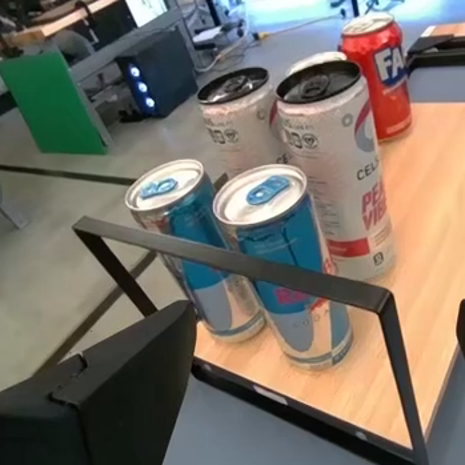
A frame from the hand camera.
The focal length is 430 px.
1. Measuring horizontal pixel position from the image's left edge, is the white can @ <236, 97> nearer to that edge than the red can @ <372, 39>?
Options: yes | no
yes
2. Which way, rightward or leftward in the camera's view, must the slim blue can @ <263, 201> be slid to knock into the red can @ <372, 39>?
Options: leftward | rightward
rightward
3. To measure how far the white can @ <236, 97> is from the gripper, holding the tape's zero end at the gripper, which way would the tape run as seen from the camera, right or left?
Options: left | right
left
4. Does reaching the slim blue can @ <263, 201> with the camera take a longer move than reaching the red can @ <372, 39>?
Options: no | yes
no
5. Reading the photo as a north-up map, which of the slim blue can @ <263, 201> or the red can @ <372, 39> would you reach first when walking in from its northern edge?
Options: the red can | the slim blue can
the red can
